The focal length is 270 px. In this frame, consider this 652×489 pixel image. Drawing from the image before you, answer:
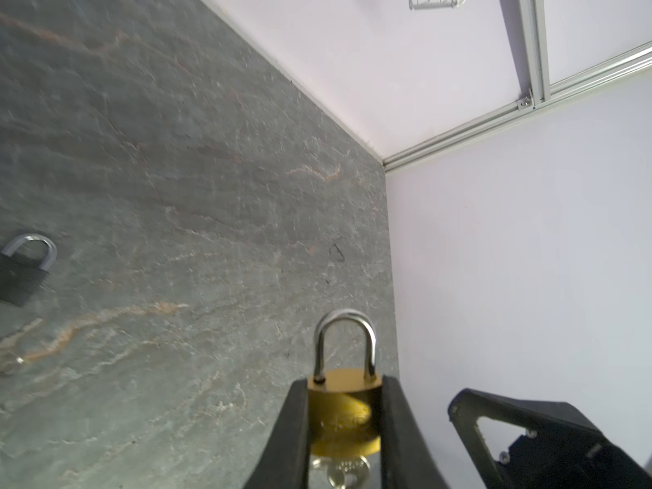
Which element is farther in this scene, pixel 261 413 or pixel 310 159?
pixel 310 159

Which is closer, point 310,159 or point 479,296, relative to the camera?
point 310,159

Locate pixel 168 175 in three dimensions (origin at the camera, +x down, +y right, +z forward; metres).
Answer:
(-0.075, -0.180, 0.325)

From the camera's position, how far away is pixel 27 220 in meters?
0.235

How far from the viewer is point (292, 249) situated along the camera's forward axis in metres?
0.453

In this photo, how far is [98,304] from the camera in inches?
10.14

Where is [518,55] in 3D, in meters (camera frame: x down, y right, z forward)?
(-0.347, 0.380, 0.517)

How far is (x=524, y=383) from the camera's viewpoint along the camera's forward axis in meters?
0.542

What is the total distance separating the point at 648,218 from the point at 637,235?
0.108 feet

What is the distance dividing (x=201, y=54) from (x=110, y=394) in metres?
0.396

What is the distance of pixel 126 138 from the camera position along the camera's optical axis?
0.980ft

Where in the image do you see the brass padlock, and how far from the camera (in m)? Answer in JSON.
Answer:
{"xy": [345, 405], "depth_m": 0.079}

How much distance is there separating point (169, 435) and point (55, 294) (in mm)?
159

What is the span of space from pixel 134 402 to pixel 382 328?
18.52 inches

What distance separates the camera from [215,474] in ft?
1.001

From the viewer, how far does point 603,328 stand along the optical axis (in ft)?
1.590

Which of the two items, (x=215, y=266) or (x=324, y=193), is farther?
(x=324, y=193)

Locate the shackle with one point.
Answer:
[345,338]

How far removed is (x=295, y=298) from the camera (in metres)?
0.439
